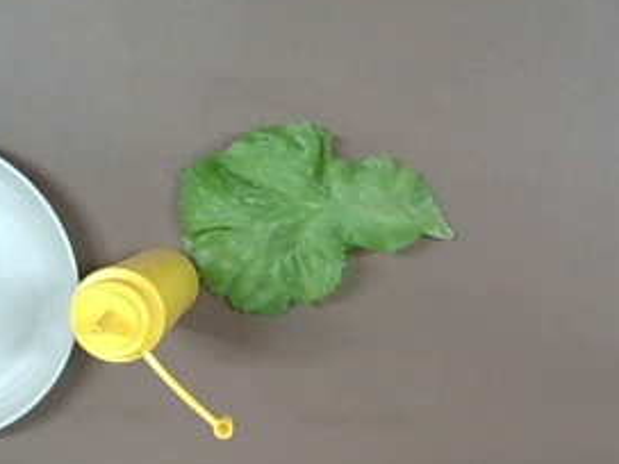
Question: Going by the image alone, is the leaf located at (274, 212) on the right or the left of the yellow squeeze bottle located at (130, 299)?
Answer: right

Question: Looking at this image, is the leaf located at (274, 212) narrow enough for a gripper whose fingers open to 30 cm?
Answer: yes

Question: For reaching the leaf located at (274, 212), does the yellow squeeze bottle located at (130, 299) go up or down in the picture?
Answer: up

